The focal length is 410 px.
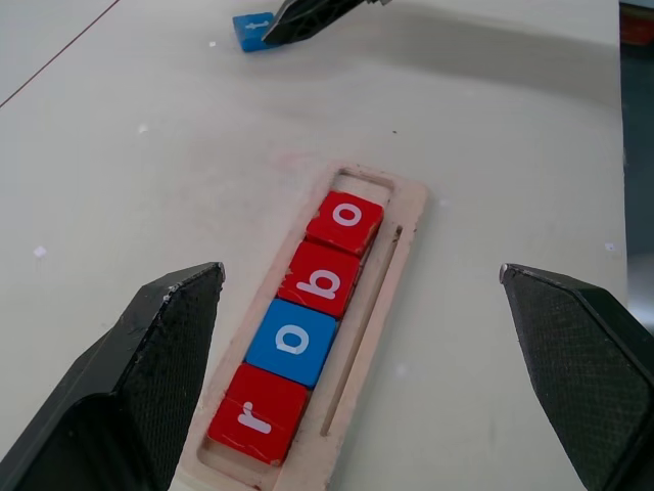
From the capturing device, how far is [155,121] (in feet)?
0.84

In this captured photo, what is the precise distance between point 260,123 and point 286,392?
167mm

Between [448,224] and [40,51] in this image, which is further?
[40,51]

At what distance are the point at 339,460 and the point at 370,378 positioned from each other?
0.03 meters

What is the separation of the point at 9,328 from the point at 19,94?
0.556 ft

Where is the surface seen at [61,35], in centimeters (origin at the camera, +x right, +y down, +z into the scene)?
(-18.2, -14.6, 27.2)

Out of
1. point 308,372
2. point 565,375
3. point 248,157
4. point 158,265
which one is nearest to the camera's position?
point 565,375

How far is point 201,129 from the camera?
25.2 cm

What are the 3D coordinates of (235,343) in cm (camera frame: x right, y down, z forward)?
(-4.1, 4.3, 17.9)

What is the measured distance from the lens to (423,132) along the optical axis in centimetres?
24.5

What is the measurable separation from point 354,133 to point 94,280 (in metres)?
0.17

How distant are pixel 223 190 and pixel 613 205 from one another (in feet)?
0.71

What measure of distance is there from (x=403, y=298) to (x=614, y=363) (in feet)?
0.42

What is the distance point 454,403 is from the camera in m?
0.17

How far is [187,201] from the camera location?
0.738 feet

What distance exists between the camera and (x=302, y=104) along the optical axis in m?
0.26

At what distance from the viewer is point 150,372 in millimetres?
65

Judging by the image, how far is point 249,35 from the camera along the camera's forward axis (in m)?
0.27

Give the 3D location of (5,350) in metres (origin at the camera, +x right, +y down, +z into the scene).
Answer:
(-0.146, 0.047, 0.180)

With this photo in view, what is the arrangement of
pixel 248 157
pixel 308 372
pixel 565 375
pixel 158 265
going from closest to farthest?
pixel 565 375 < pixel 308 372 < pixel 158 265 < pixel 248 157

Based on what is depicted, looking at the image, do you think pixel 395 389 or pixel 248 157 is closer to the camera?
pixel 395 389

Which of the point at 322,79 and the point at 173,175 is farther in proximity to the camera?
the point at 322,79

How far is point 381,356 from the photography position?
17.8 centimetres
